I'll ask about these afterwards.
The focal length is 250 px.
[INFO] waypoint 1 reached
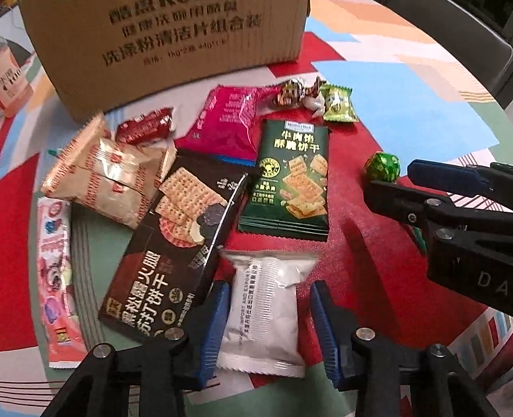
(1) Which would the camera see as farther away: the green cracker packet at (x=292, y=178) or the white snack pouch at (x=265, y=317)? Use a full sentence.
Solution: As for the green cracker packet at (x=292, y=178) and the white snack pouch at (x=265, y=317), the farther away is the green cracker packet.
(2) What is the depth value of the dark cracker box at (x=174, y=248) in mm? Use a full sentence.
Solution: The dark cracker box at (x=174, y=248) sits 127 mm from the camera.
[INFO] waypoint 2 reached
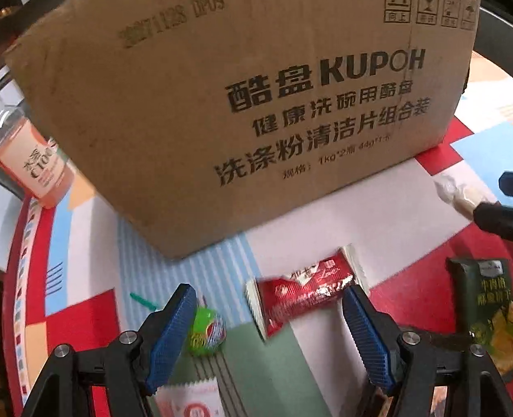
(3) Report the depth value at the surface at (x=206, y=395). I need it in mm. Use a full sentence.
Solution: The camera depth at the surface at (x=206, y=395) is 101 mm.
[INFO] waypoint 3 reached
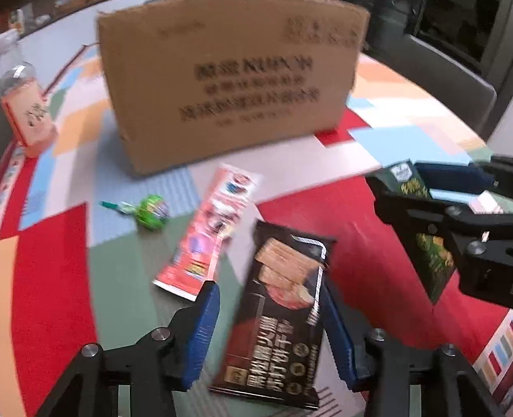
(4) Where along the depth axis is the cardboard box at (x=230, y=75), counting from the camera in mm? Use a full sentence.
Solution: The camera is separated from the cardboard box at (x=230, y=75) by 178 mm.
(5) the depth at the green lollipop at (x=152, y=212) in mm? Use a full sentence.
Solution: The z-distance from the camera to the green lollipop at (x=152, y=212) is 174 mm.
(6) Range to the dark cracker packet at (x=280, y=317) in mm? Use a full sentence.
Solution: The dark cracker packet at (x=280, y=317) has a depth from the camera of 136 mm.
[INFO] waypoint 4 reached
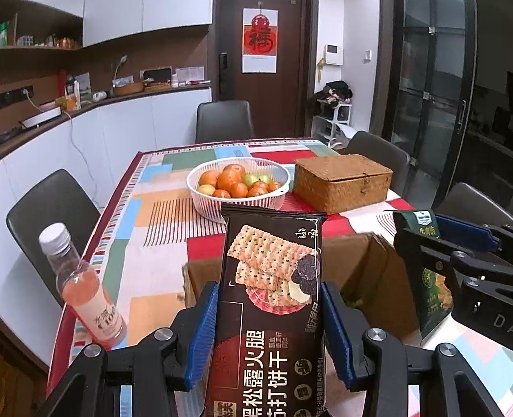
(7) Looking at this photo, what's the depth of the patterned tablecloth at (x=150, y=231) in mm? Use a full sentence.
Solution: Judging by eye, the patterned tablecloth at (x=150, y=231) is 536 mm from the camera.
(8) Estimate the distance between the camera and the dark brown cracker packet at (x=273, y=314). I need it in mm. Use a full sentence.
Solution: The dark brown cracker packet at (x=273, y=314) lies at roughly 106 mm from the camera.
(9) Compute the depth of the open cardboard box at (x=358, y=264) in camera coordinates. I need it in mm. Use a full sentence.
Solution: The open cardboard box at (x=358, y=264) lies at roughly 308 mm from the camera.
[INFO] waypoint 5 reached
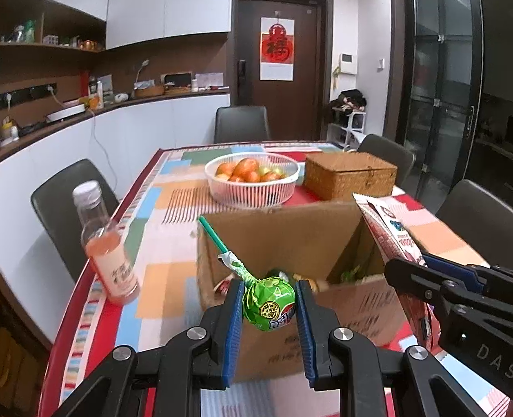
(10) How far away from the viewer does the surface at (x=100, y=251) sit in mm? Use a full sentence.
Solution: The camera depth at the surface at (x=100, y=251) is 298 mm.
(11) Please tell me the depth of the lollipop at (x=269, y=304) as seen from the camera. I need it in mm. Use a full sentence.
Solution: The lollipop at (x=269, y=304) sits 101 mm from the camera.
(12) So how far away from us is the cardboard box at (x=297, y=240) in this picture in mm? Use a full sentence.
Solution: The range from the camera to the cardboard box at (x=297, y=240) is 332 mm.
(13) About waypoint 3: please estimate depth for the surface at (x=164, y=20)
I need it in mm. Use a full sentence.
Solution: The range from the camera to the surface at (x=164, y=20) is 124 mm.
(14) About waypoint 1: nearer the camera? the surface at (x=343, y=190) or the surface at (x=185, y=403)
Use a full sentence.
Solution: Between the surface at (x=343, y=190) and the surface at (x=185, y=403), the one that comes first in depth is the surface at (x=185, y=403).
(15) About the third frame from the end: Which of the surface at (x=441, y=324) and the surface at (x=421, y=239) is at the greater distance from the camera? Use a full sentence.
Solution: Between the surface at (x=441, y=324) and the surface at (x=421, y=239), the one lying at greater depth is the surface at (x=441, y=324).
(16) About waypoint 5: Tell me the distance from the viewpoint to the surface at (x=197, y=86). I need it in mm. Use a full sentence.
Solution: Seen from the camera, the surface at (x=197, y=86) lies at a depth of 1953 mm.
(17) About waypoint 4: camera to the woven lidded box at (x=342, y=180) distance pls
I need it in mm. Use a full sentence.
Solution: The distance between the lens and the woven lidded box at (x=342, y=180) is 563 mm.
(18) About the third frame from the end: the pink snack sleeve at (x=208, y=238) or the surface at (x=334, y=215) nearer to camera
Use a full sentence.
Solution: From the camera's viewpoint, the closer of the pink snack sleeve at (x=208, y=238) and the surface at (x=334, y=215) is the pink snack sleeve at (x=208, y=238).
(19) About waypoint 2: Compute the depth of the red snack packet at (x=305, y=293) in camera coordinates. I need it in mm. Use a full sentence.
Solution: From the lens, the red snack packet at (x=305, y=293) is about 116 mm away.
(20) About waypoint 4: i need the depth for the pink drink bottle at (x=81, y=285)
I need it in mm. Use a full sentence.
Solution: From where the picture was taken, the pink drink bottle at (x=81, y=285) is about 241 mm away.
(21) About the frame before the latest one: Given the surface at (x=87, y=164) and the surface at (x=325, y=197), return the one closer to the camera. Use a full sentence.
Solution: Between the surface at (x=87, y=164) and the surface at (x=325, y=197), the one that comes first in depth is the surface at (x=325, y=197).
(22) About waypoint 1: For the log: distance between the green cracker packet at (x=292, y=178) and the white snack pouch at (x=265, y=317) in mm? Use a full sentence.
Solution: The Euclidean distance from the green cracker packet at (x=292, y=178) to the white snack pouch at (x=265, y=317) measures 85 mm.
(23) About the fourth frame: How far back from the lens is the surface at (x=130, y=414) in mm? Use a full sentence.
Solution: The distance from the camera to the surface at (x=130, y=414) is 204 mm.
